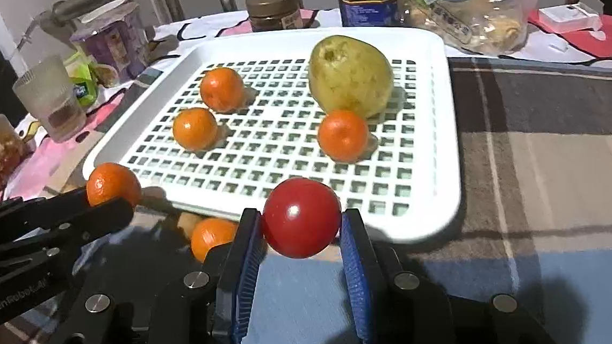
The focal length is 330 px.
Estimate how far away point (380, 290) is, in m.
0.07
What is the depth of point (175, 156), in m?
0.29
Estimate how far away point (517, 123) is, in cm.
24.6
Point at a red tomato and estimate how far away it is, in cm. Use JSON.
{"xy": [301, 217], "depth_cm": 11.7}
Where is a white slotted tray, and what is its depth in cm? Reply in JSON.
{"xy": [405, 190], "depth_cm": 21.5}
